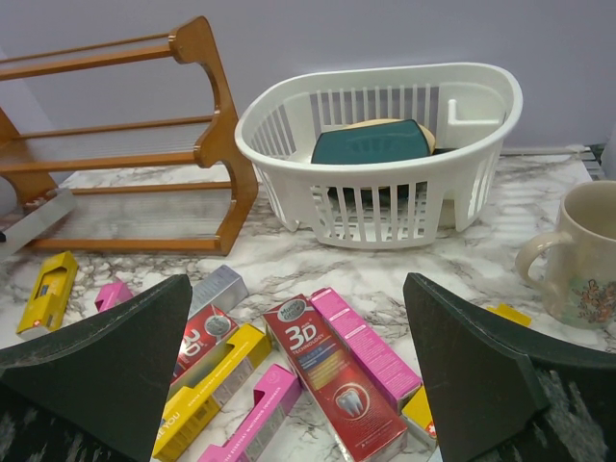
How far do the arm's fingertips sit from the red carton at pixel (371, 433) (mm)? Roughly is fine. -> Approximately 241 mm.
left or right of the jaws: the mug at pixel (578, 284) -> Going by the photo, right.
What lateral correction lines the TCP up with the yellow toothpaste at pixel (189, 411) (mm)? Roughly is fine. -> It comes to 116 mm to the left.
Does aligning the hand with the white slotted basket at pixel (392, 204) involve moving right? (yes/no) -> Yes.
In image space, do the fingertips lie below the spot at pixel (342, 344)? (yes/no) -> No.
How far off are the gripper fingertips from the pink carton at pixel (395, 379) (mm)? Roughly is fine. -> About 263 mm from the pink carton at pixel (395, 379).
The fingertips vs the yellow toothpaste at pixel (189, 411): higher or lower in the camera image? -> The fingertips are higher in the camera image.
